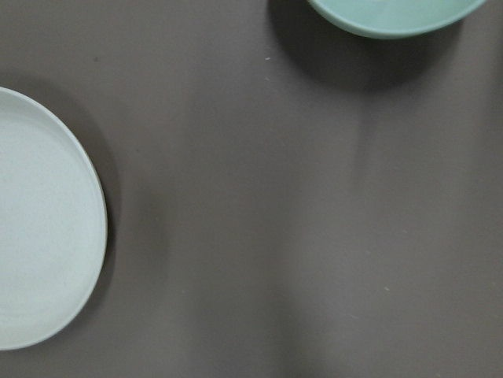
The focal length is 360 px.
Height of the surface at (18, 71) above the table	0 mm
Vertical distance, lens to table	259 mm
